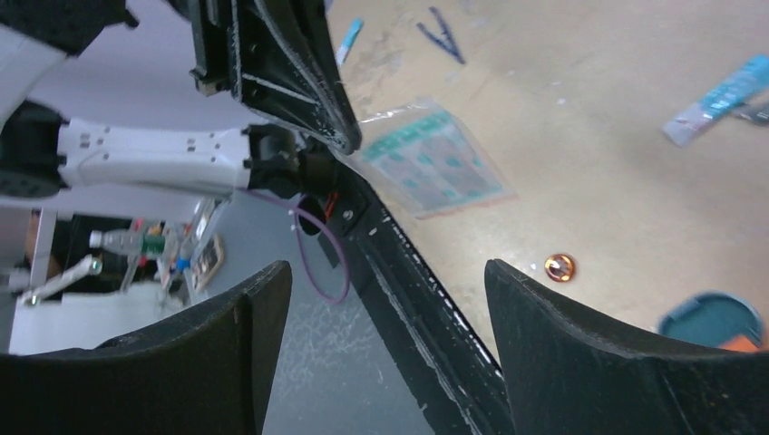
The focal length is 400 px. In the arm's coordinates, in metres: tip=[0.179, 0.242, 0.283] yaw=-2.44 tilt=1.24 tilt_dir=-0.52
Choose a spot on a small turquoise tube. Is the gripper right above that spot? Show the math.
Small turquoise tube: at (745, 82)
Spot straight below the gripper: (610, 286)
Error right in the image ≈ 0.109 m
Error up in the image ≈ 0.146 m
Image right, in the arm's axes = (cos(yaw), sin(yaw)) = (cos(-2.44), sin(-2.44)) = (-0.764, -0.645)
Image up, in the arm's axes = (-sin(yaw), cos(yaw)) = (0.645, -0.764)
Move = error right × image right + error up × image up = 0.109 × (-0.764, -0.645) + 0.146 × (0.645, -0.764) = (0.011, -0.182) m
Target = tip + move = (0.179, 0.242) + (0.011, -0.182) = (0.190, 0.060) m
Length of the move = √(0.011² + (-0.182)²) = 0.182 m
Lined up (within 0.02 m)? 0.182 ≥ 0.02, so no
